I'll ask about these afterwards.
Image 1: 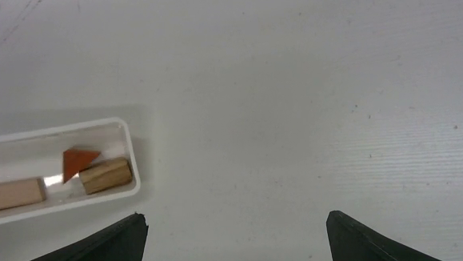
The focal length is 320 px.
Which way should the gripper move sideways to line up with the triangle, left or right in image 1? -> left
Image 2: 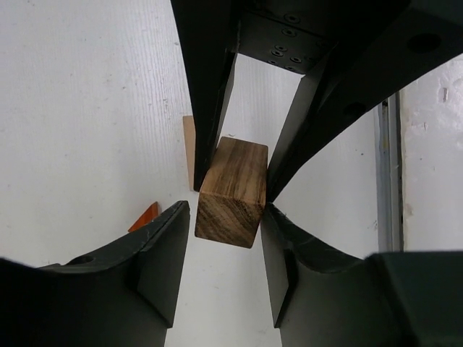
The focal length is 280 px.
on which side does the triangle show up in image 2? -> left
